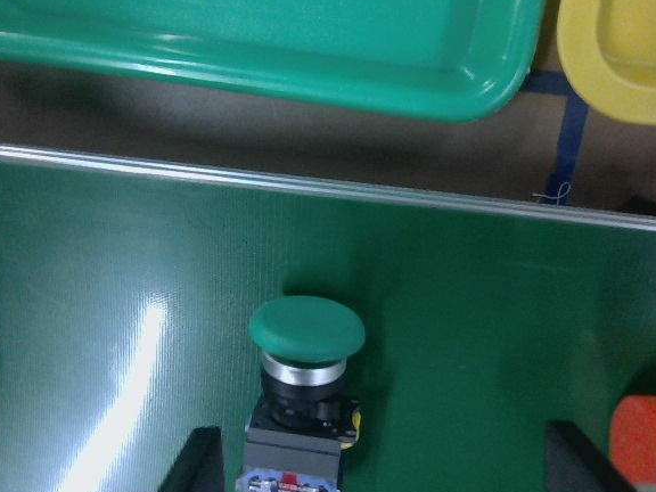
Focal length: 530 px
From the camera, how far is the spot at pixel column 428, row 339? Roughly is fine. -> ~19 cm
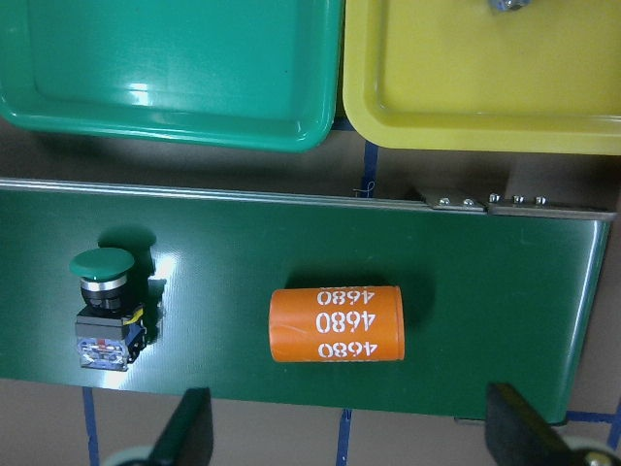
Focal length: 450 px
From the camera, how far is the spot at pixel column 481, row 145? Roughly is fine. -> ~30 cm
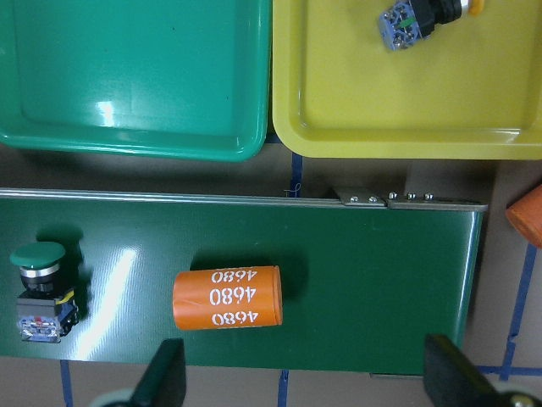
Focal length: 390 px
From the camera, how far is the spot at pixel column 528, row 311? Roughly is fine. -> ~40 cm
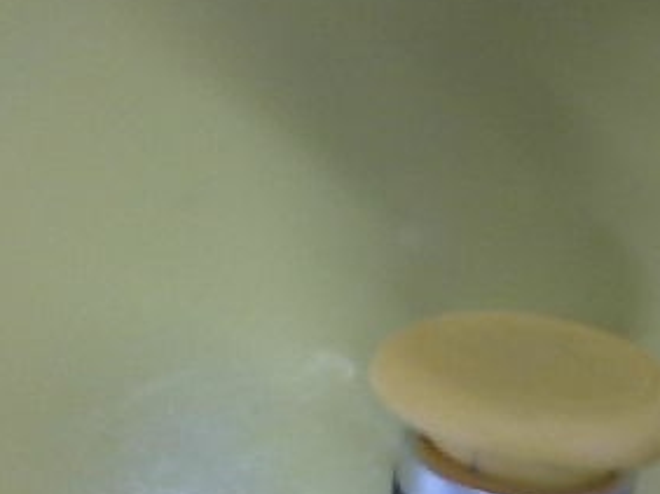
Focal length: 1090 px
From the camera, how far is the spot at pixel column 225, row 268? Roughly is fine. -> ~21 cm
